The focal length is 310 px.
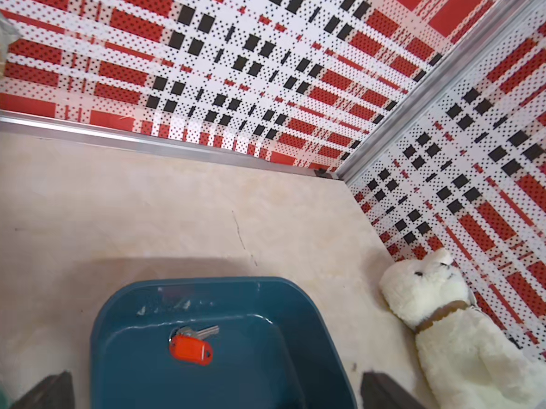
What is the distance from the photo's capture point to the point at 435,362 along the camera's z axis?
1.638 feet

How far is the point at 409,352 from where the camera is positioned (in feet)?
1.767

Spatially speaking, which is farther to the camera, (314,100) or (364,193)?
(364,193)

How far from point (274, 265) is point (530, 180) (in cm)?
45.6

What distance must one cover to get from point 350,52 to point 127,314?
52.9 centimetres

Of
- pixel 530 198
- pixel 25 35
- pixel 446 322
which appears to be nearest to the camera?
pixel 25 35

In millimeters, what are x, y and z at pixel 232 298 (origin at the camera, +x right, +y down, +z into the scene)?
(-49, 102, 356)

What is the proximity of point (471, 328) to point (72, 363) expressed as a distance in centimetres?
50.9

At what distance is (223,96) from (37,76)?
28.3cm

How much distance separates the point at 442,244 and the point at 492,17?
38.7 cm

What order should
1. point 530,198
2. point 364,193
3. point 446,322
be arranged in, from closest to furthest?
point 446,322 → point 530,198 → point 364,193

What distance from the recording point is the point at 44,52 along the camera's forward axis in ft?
1.165

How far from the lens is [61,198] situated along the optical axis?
32.5 centimetres

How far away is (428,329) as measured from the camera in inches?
20.70

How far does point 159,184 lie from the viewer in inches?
17.02

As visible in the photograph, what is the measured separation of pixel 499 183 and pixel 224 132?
498 mm

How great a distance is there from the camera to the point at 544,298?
0.587m

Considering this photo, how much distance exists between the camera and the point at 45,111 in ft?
1.324

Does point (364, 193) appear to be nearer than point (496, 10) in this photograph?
No

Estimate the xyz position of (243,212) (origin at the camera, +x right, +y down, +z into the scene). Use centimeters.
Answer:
(-5.2, 1.2, 50.7)

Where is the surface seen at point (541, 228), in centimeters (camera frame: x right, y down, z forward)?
(42.3, 3.7, 59.6)

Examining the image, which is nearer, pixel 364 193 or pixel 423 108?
pixel 423 108

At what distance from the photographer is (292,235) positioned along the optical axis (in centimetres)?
54.7
